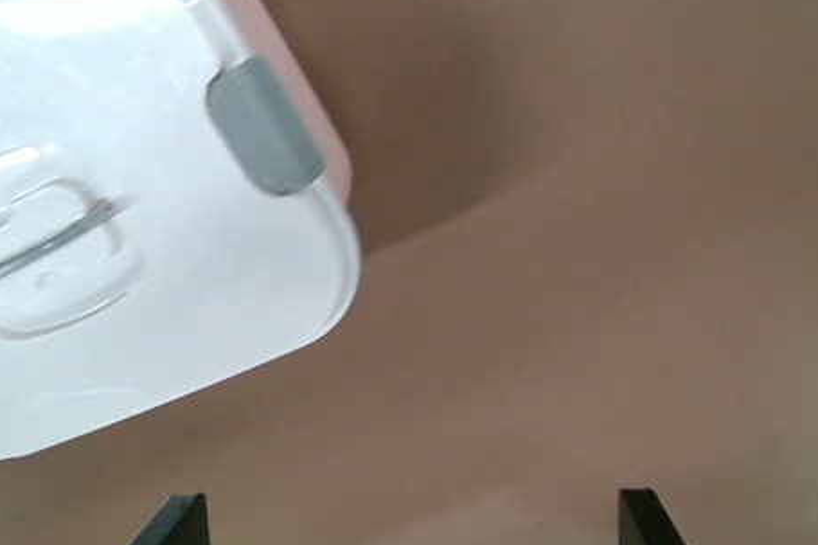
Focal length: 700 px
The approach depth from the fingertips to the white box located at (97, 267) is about 22 centimeters.
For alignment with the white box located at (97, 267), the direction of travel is left.
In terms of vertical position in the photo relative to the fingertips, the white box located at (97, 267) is further up.
